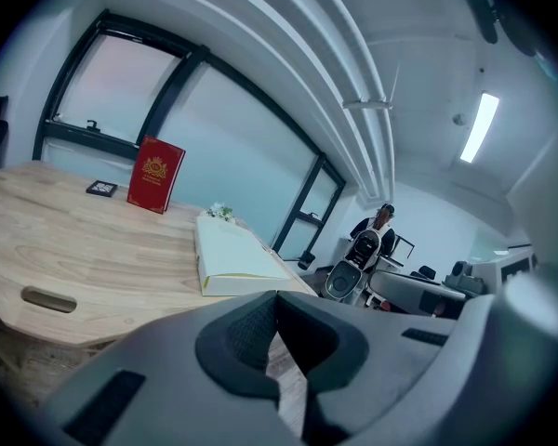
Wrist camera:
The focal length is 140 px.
Find the distance between the surface at (323, 212) and the white box at (230, 255). Answer: 2.26 m.
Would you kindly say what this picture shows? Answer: It shows a gripper's view of a light wooden table with a red booklet and a pale flat box on it, in a room with windows and a person in the background.
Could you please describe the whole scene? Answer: A grey and black gripper fills the bottom of a wide-angle view of an indoor room. Beside it is a light wooden table holding an upright dark red booklet with a gold emblem, a small dark flat item, and a pale flat box with white flowers by its far end. Behind the table are black-framed windows, with large pipes and a bright light overhead, and a person wearing a dark cap is farther back among some equipment.
Judging from the image, how far is the surface at (361, 128) from the surface at (224, 194)? Answer: 1.49 m.
distance from camera to the white box at (230, 255)? Answer: 0.34 m.
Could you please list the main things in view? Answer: Gripper, wooden table, red booklet, pale flat box, small dark item, white flowers, windows, pipes, ceiling light, person.
